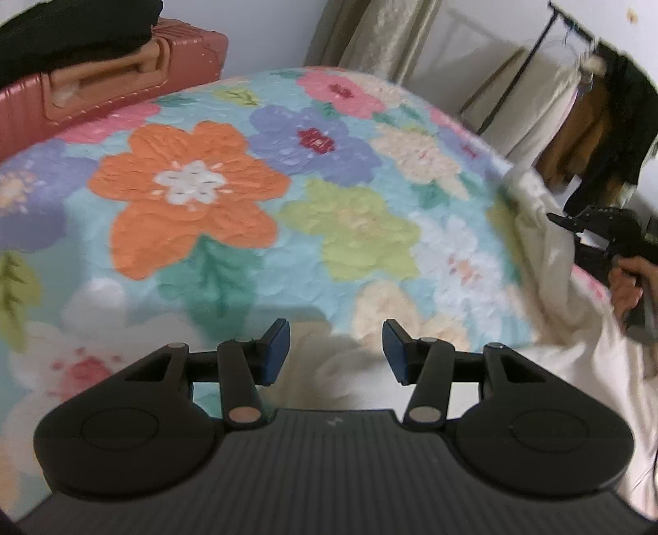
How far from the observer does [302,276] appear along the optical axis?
0.21 metres

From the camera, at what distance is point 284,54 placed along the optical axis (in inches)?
36.88

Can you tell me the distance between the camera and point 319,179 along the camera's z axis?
0.29 meters

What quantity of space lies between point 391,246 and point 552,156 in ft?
2.92

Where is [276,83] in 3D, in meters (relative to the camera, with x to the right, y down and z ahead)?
(-0.085, -0.266, 0.404)

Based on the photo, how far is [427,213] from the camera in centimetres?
32.2

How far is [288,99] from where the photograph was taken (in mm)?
380

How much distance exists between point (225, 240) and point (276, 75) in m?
0.36

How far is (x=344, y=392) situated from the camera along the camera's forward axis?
165 millimetres

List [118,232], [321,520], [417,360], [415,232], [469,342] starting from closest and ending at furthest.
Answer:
[321,520], [417,360], [118,232], [469,342], [415,232]

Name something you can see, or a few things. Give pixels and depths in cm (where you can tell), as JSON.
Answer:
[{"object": "cream garment", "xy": [547, 263], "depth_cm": 31.1}, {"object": "rack", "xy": [545, 33]}, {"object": "quilt", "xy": [197, 193], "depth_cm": 21.9}, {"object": "red suitcase", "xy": [123, 82], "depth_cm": 27.1}]

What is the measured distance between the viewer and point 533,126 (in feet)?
2.36

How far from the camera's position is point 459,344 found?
223 mm

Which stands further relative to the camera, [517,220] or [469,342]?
[517,220]

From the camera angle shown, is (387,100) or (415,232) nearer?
(415,232)

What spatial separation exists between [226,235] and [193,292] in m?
0.05

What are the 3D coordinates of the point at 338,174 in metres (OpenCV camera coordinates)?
(0.006, -0.086, 0.304)

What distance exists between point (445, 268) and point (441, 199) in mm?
119
